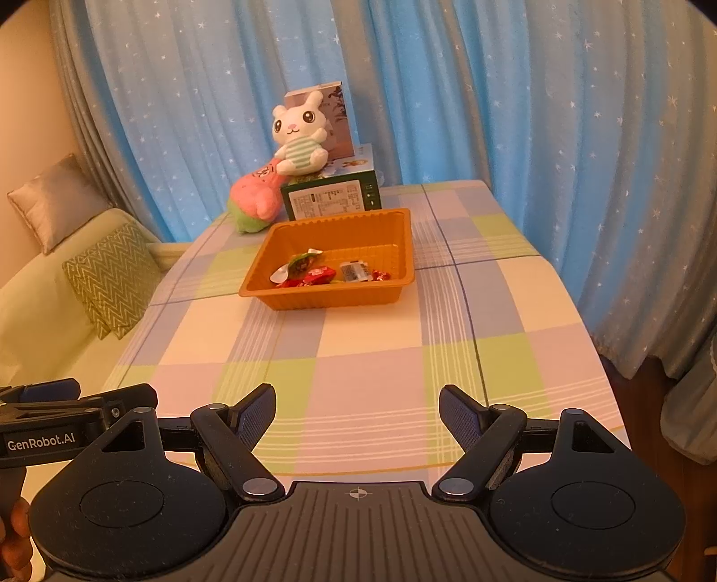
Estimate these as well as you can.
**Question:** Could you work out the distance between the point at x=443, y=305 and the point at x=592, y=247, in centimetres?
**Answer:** roughly 78.8cm

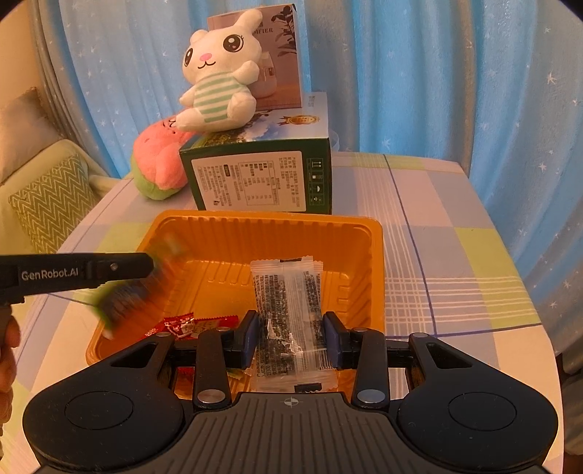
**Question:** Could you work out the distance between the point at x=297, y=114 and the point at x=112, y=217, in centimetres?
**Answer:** roughly 40.7cm

